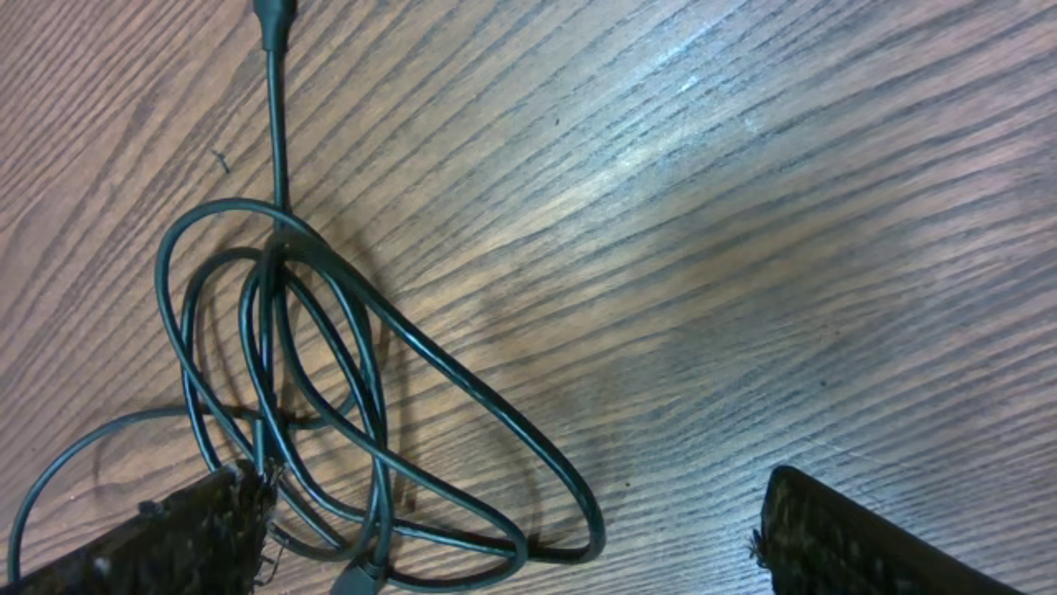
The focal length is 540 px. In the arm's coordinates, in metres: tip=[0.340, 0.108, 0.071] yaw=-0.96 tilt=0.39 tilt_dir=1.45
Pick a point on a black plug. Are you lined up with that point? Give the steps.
Black plug: pixel (273, 33)
Where the gripper would land: (598, 362)
Error right in the picture: about -0.117 m
Error up in the picture: about 0.107 m
Picture right, in the arm's axes = (cos(yaw), sin(yaw)) = (cos(-0.96), sin(-0.96)) = (0.574, -0.819)
Picture up, in the arm's axes = (-sin(yaw), cos(yaw)) = (0.819, 0.574)
Move = error right * picture right + error up * picture up = -0.117 * (0.574, -0.819) + 0.107 * (0.819, 0.574) = (0.020, 0.157) m
Goal = tip + move = (0.340, 0.108) + (0.020, 0.157) = (0.360, 0.265) m
Distance to move = sqrt(0.020^2 + 0.157^2) = 0.158 m
Lined up (within 0.02 m)? 0.158 >= 0.02, so no
